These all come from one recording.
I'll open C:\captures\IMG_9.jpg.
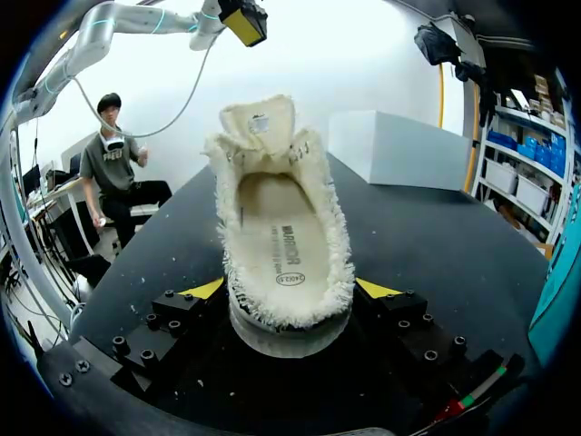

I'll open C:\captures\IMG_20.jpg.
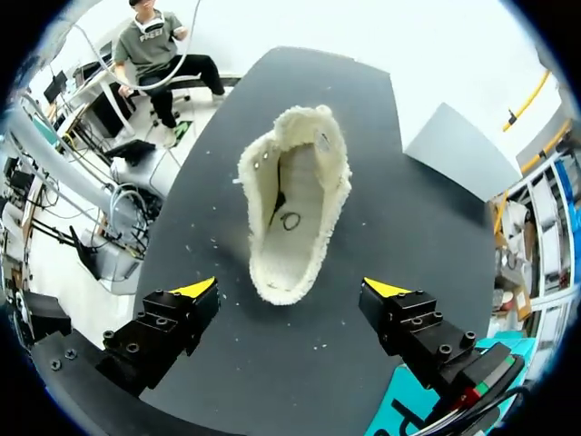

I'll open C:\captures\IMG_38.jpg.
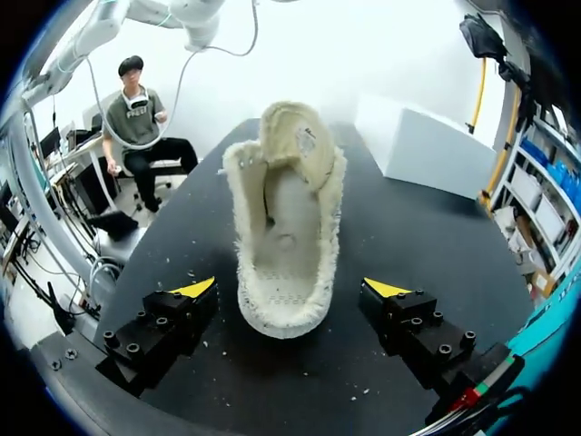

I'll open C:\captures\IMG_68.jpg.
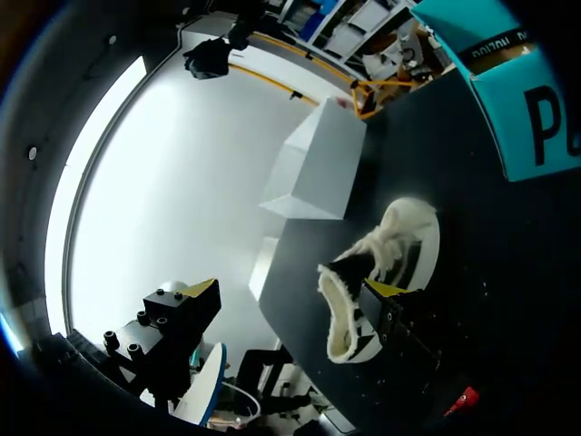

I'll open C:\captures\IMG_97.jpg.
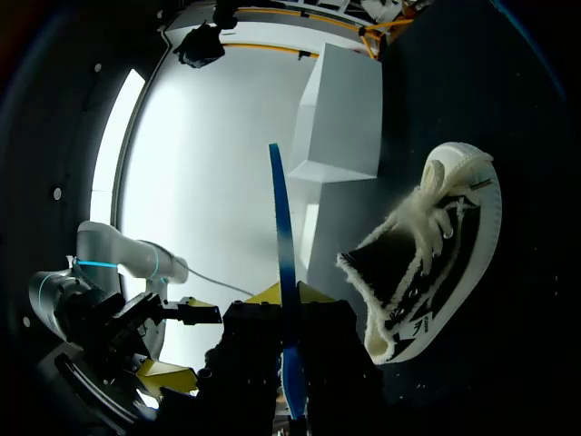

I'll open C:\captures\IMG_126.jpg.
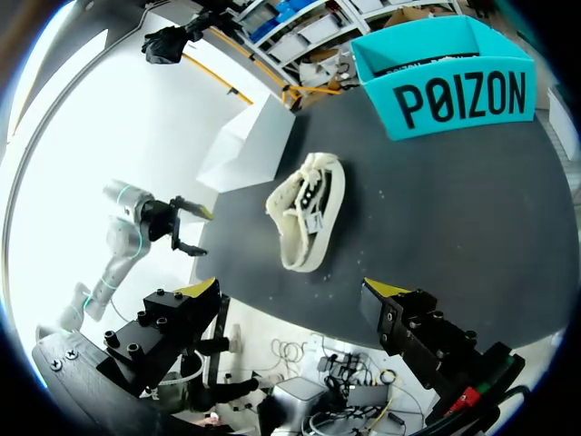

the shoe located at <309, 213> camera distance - 336 millimeters
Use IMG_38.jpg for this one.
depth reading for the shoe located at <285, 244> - 189 millimeters
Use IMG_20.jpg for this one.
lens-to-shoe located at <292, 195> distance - 245 millimeters
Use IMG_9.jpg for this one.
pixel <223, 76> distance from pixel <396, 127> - 1452 millimeters
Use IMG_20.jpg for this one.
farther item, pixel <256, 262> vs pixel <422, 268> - Pixel <422, 268>
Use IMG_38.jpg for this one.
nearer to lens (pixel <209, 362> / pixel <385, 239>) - Pixel <209, 362>
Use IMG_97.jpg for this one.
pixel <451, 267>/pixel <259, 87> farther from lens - Pixel <259, 87>
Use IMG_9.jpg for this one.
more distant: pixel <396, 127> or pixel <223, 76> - Pixel <223, 76>
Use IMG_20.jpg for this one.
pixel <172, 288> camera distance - 202 millimeters
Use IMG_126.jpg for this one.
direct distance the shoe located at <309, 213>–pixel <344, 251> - 97 millimeters
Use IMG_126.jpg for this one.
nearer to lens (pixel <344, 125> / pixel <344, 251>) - Pixel <344, 251>
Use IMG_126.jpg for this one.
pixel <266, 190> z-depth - 592 millimeters
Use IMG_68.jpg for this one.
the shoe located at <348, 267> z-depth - 199 millimeters
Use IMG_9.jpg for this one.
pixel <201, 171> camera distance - 437 millimeters
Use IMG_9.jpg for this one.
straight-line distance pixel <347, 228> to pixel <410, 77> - 1924 millimeters
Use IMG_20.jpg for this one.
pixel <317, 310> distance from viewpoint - 208 millimeters
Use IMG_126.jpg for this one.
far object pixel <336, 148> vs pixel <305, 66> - Pixel <305, 66>
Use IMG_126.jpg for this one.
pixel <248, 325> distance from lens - 1433 millimeters
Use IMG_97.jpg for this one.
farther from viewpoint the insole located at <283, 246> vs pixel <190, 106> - Pixel <190, 106>
